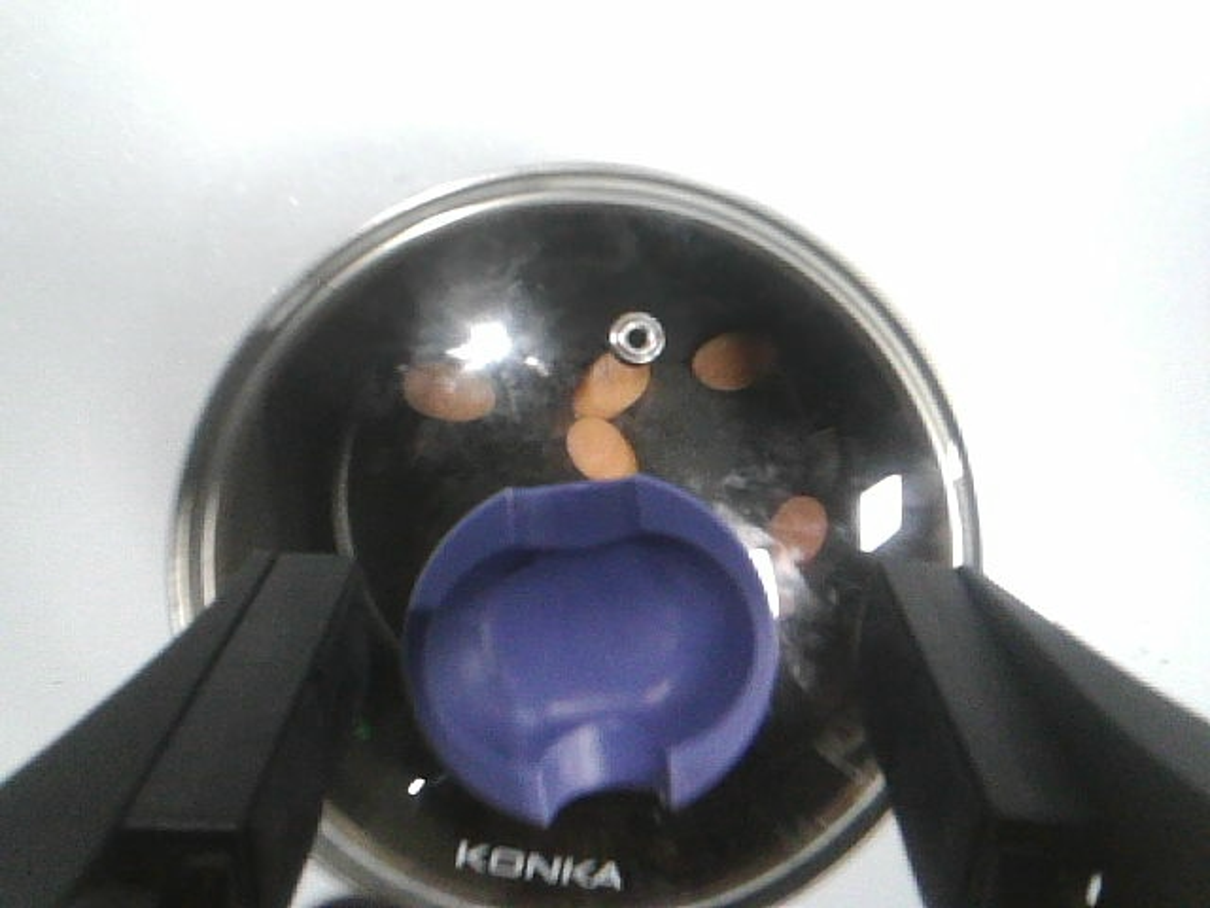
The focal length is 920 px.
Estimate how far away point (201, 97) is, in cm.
26.6
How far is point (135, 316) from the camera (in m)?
0.274
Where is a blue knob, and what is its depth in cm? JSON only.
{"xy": [590, 634], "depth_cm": 15.3}
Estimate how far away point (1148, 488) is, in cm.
29.6
